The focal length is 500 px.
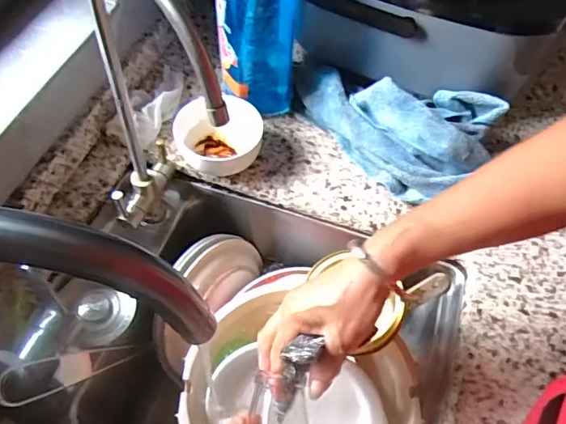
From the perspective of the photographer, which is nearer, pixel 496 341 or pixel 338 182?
pixel 496 341

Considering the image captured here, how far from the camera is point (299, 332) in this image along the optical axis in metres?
0.39

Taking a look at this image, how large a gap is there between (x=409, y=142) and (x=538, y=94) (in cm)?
27.2

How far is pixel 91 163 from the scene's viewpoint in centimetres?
61.5

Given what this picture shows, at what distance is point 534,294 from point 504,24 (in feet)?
0.97

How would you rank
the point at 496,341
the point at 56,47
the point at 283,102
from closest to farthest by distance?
the point at 496,341, the point at 56,47, the point at 283,102

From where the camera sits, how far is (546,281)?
0.55 meters

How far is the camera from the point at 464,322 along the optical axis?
1.701ft

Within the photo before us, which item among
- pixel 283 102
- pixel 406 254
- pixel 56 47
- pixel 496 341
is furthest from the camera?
pixel 283 102

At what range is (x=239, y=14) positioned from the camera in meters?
0.53

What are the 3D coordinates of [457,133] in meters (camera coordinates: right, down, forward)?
(0.194, -0.088, 0.551)

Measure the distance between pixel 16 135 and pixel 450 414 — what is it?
517mm

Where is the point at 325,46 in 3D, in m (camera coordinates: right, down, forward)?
(0.057, -0.218, 0.652)

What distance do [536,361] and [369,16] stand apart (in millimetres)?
411

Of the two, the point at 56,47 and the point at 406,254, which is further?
the point at 56,47

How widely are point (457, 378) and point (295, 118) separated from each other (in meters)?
0.37

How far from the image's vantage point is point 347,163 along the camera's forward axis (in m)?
0.63

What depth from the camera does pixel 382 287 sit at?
366 millimetres

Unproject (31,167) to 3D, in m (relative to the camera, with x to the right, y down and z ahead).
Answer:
(-0.277, -0.049, 0.545)

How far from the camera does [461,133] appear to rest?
55.2 centimetres

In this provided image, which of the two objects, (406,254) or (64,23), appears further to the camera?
(64,23)

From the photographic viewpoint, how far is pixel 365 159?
0.62m

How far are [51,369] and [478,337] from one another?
416mm
